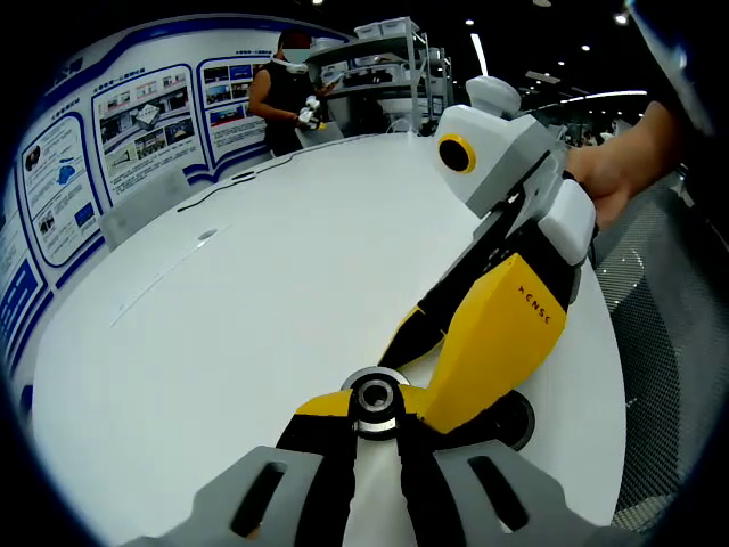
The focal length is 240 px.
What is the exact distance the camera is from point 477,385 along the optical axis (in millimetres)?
64

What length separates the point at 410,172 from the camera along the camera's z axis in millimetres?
527

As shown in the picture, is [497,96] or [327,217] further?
[327,217]

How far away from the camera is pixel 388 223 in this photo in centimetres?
32.0

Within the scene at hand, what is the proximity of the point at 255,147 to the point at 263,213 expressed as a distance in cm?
226.3

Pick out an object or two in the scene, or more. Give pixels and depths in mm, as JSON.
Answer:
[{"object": "white table", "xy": [263, 286], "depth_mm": 236}, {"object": "person", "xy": [286, 97], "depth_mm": 1070}, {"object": "small metal wheel", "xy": [376, 400], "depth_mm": 124}]

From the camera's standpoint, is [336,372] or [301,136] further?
[301,136]

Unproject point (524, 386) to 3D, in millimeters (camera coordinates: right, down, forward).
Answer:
(104, 73, 128)

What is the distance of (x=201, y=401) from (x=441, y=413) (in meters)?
0.173

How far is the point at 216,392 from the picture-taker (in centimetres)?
14.1

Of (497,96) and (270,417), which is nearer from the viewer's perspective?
(497,96)

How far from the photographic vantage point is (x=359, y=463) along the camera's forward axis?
10.6 centimetres

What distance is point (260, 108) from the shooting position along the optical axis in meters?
1.029

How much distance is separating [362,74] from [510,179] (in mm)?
2636

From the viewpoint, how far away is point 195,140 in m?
1.408

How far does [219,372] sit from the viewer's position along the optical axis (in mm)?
155

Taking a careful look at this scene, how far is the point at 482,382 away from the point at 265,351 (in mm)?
161

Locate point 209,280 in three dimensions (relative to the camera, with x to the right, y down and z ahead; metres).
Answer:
(-0.204, 0.002, 0.255)
